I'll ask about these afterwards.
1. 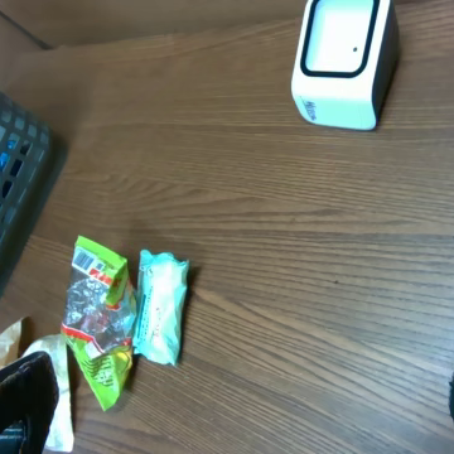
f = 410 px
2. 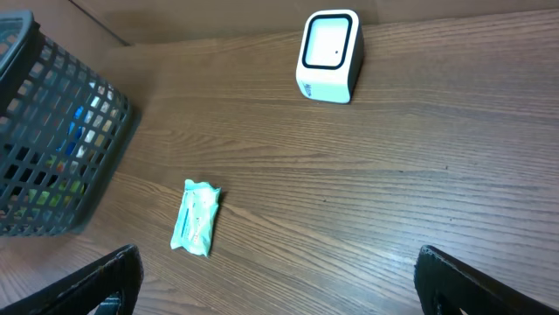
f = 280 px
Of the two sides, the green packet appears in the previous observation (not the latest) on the left.
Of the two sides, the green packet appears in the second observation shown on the left.
